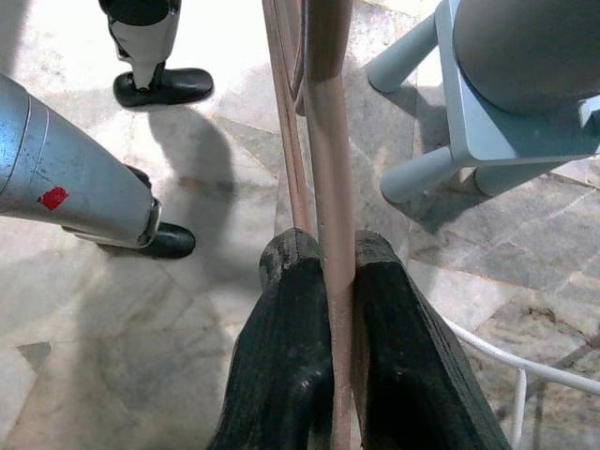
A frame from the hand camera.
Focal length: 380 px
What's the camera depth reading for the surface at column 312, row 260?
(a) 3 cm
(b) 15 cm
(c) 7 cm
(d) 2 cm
(c)
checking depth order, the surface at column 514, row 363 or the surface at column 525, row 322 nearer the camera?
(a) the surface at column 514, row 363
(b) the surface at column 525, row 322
(a)
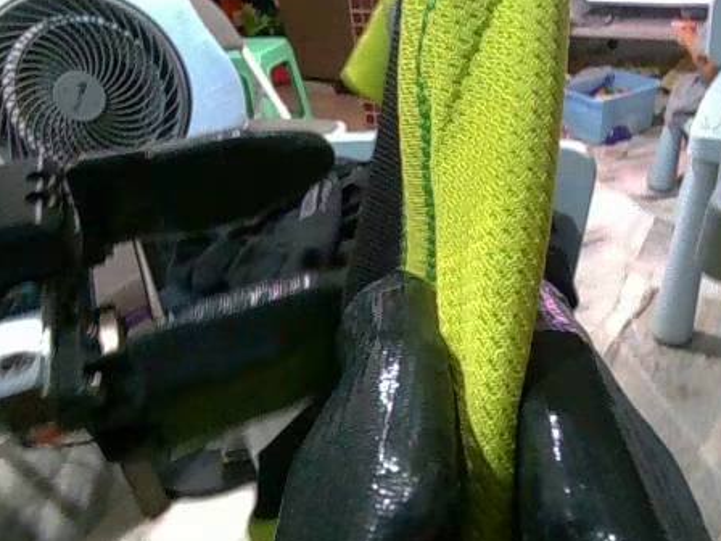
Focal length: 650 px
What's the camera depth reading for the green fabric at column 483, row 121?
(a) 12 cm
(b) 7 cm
(b)
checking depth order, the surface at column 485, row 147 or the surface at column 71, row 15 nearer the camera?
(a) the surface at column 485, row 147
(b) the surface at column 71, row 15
(a)
